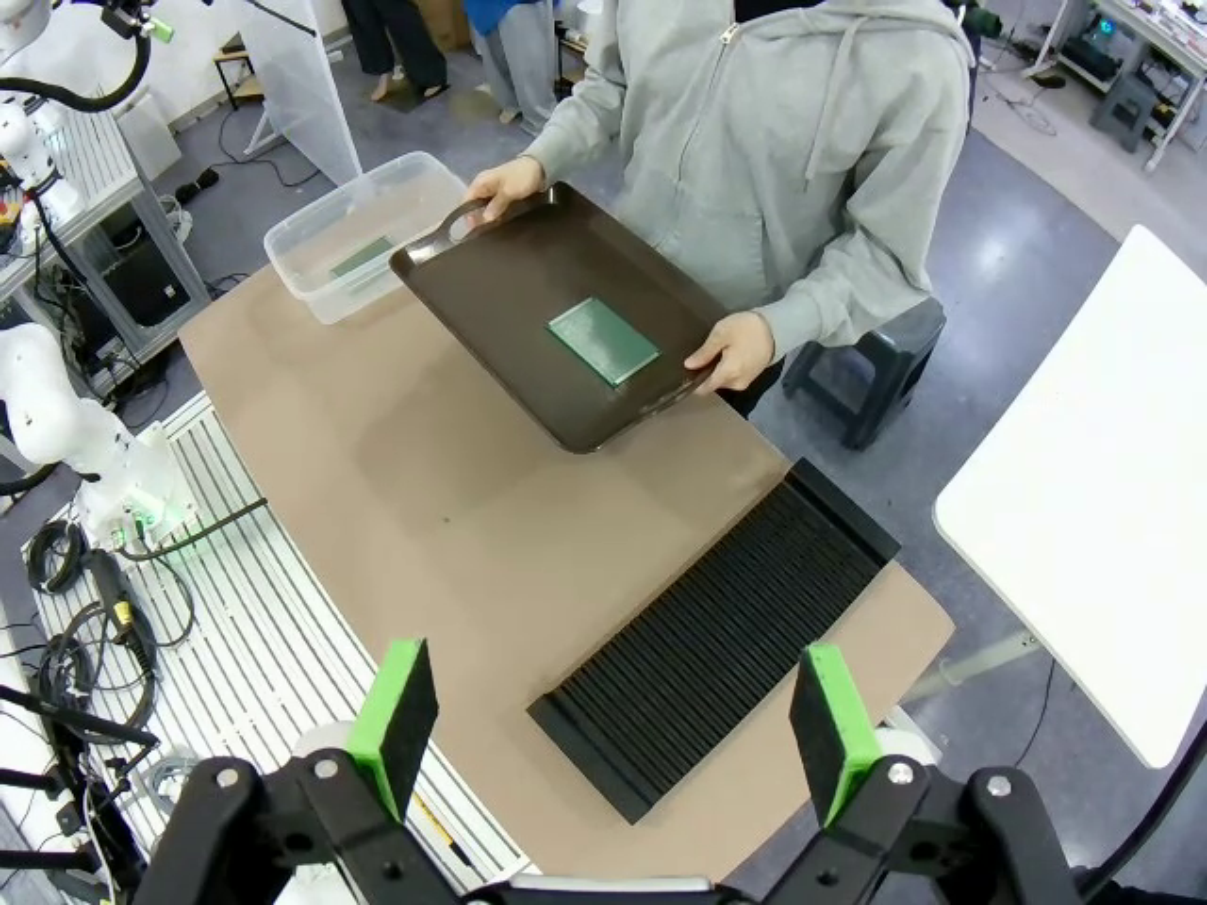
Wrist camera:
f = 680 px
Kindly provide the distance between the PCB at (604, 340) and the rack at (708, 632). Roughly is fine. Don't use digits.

thirty-seven centimetres

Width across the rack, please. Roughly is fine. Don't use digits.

eighteen centimetres

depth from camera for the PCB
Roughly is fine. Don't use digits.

seventy-nine centimetres

